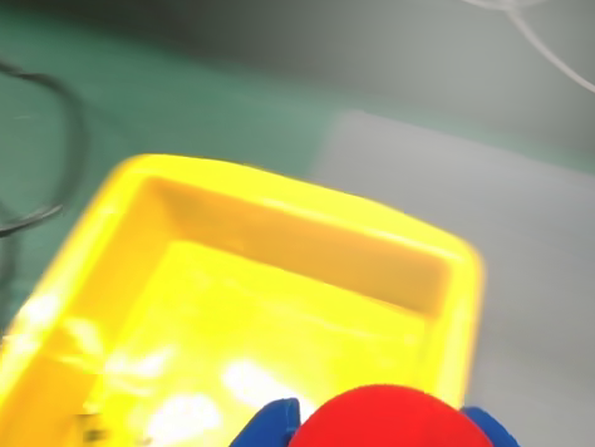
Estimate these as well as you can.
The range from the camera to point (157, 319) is 16.8 cm.
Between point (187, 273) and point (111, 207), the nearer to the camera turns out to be point (111, 207).
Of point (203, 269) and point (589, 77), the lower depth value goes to point (203, 269).
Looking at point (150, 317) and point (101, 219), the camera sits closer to point (101, 219).
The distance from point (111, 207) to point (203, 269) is 4.3 cm.
